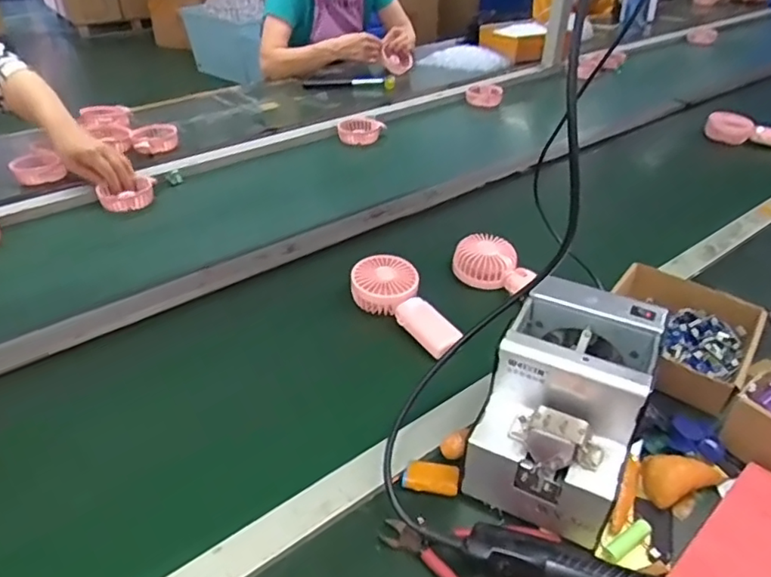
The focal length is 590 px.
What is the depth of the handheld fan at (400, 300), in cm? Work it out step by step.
Edges: (354, 265), (462, 336)
Real span: about 16.9 cm
Span in pixels = sqrt((462 - 354)^2 + (336 - 265)^2) = 129 px
Depth = focal length * real span / span in pixels = 590 * 16.9 / 129 = 77.3 cm
